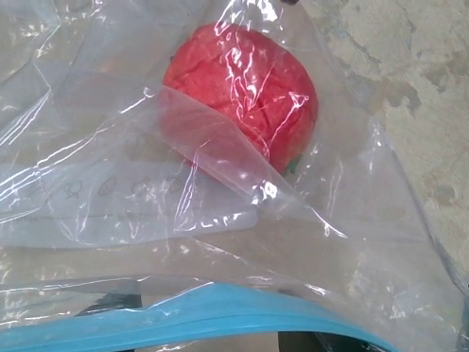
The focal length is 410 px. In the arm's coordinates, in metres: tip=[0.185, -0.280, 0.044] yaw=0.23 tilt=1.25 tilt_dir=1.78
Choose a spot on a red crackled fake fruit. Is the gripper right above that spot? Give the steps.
Red crackled fake fruit: at (232, 68)
Going straight down, the gripper lands at: (204, 314)
Gap right in the picture ~ 0.007 m
Gap up in the picture ~ 0.086 m
Picture right, in the arm's axes = (cos(yaw), sin(yaw)) = (cos(0.23), sin(0.23)) = (0.974, 0.228)
Picture up, in the arm's axes = (-sin(yaw), cos(yaw)) = (-0.228, 0.974)
Move = gap right * picture right + gap up * picture up = 0.007 * (0.974, 0.228) + 0.086 * (-0.228, 0.974) = (-0.013, 0.085) m
Goal = tip + move = (0.185, -0.280) + (-0.013, 0.085) = (0.172, -0.195) m
Distance to move = sqrt((-0.013)**2 + 0.085**2) = 0.086 m
Lined up (within 0.02 m)? 0.086 >= 0.02, so no
